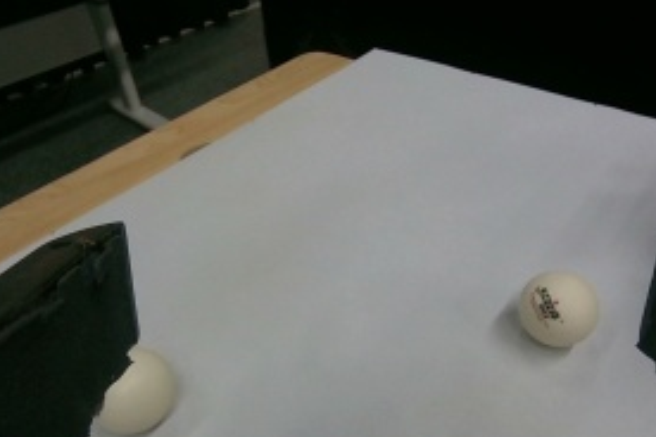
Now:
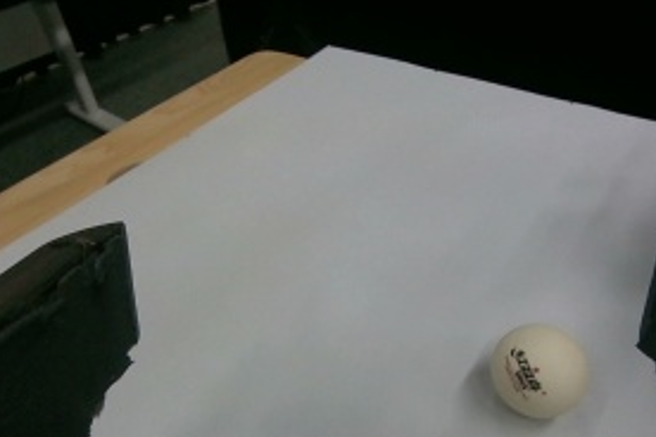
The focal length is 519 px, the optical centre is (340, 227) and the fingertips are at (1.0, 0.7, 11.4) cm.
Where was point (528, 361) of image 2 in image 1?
[550, 295]
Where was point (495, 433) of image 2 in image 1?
[519, 361]
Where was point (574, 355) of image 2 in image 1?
[587, 293]
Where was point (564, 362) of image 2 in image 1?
[579, 298]
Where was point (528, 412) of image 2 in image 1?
[549, 341]
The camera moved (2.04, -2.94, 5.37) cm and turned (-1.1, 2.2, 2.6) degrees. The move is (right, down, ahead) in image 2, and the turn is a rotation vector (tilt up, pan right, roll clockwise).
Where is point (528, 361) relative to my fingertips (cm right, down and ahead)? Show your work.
In image 1: (550, 295)
Lens distortion: small
Without the rotation = (550, 295) rotated by (1.1, -2.2, -2.6) degrees = (529, 275)
Disparity in y = 275 - 361 = -86 px
Pixels from centre = 275 - 227 = 48 px
Depth = (focal length * move down - pixels from centre * move ahead) / disparity = (519 * (-2.94) - 48 * 5.37) / (-86) = (-1525.86 - 257.76) / (-86) = -1783.62 / (-86) = 20.7 cm
Right of the camera = (x - centre x) * depth / focal length = (528 - 340) * 20.7 / 519 = 7.5 cm
Down from the camera = (y - centre y) * depth / focal length = (361 - 227) * 20.7 / 519 = 5.3 cm
Offset = (right, down, depth) - fingertips = (7.5, 5.3, 20.7) - (1.0, 0.7, 11.4) = (6.5, 4.6, 9.3) cm
Is that point where the fingertips would close? no
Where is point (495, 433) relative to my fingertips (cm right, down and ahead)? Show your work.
In image 1: (519, 361)
Lens distortion: small
Without the rotation = (519, 361) rotated by (1.1, -2.2, -2.6) degrees = (502, 341)
Disparity in y = 341 - 433 = -92 px
Pixels from centre = 341 - 227 = 114 px
Depth = (focal length * move down - pixels from centre * move ahead) / disparity = (519 * (-2.94) - 114 * 5.37) / (-92) = (-1525.86 - 612.18) / (-92) = -2138.04 / (-92) = 23.2 cm
Right of the camera = (x - centre x) * depth / focal length = (495 - 340) * 23.2 / 519 = 6.9 cm
Down from the camera = (y - centre y) * depth / focal length = (433 - 227) * 23.2 / 519 = 9.2 cm
Offset = (right, down, depth) - fingertips = (6.9, 9.2, 23.2) - (1.0, 0.7, 11.4) = (5.9, 8.5, 11.8) cm
Is that point where the fingertips would close? no
